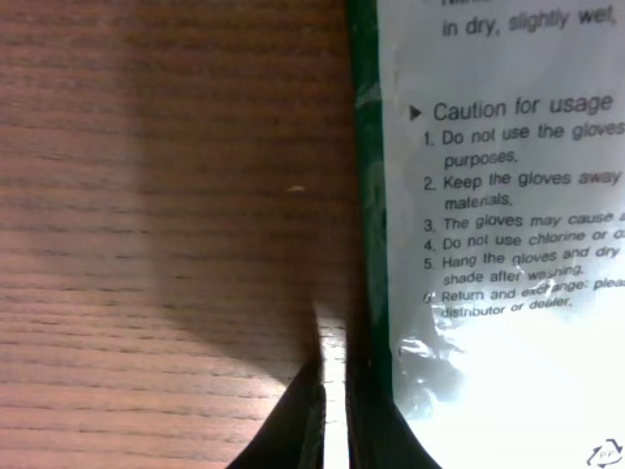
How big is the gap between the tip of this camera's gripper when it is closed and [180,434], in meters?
0.039

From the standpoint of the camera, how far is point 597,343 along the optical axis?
3.06 inches

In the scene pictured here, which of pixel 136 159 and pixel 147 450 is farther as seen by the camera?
pixel 147 450

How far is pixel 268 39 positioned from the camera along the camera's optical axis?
0.221ft

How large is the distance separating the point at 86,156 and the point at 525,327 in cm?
8.5

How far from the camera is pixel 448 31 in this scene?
60mm

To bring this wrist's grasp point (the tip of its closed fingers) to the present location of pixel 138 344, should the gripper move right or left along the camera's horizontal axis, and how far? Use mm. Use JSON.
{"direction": "left", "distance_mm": 41}

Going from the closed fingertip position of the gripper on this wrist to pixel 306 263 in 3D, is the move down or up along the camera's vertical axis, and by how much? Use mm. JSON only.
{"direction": "up", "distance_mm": 28}

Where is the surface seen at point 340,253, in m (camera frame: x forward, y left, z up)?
(0.082, -0.006, -0.004)

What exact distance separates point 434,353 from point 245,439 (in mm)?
53

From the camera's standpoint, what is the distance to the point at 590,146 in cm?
6.4

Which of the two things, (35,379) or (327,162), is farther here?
(35,379)

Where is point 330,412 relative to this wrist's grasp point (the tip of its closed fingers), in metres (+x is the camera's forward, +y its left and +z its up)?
(0.002, 0.000, -0.007)

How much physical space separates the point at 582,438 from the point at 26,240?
121mm

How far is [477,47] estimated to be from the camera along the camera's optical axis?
6.0cm

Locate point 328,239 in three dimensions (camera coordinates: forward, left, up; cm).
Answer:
(8.1, -0.3, -0.1)

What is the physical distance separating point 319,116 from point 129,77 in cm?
3.2

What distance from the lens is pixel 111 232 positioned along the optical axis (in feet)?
0.270

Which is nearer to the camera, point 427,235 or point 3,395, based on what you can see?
point 427,235

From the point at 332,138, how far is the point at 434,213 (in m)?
0.021

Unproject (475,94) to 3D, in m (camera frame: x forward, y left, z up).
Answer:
(0.062, -0.025, 0.021)

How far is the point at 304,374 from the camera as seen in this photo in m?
0.087

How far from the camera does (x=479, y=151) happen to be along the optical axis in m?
0.065

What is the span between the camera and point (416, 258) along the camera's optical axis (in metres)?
0.074

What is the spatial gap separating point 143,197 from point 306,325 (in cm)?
4.1
